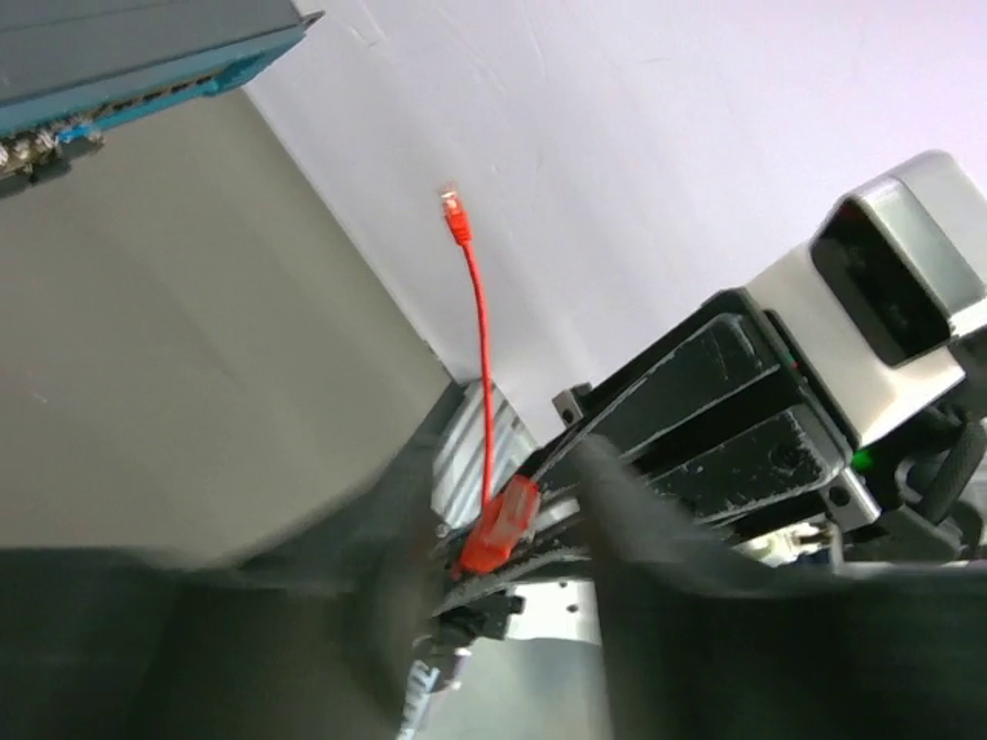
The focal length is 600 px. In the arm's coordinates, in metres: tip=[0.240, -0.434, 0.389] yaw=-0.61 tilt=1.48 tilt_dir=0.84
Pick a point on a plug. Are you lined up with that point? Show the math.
Plug: pixel (500, 528)
Where the gripper would land if lowered vertically: (19, 610)
Offset right in the picture ≈ 0.022 m
Offset up in the picture ≈ -0.010 m (measured parallel to the ground, though from here the point appears above the landing spot)
Picture right, in the arm's axes = (cos(yaw), sin(yaw)) = (cos(-0.61), sin(-0.61)) = (0.820, -0.573)
Picture up, in the arm's axes = (-sin(yaw), cos(yaw)) = (0.573, 0.820)
Move = offset right × picture right + offset up × picture up = 0.022 × (0.820, -0.573) + (-0.010) × (0.573, 0.820) = (0.012, -0.021) m
Target = tip + move = (0.240, -0.434) + (0.012, -0.021) = (0.252, -0.455) m
Distance to move = √(0.012² + (-0.021)²) = 0.024 m
Lined up (within 0.02 m)? 0.024 ≥ 0.02, so no
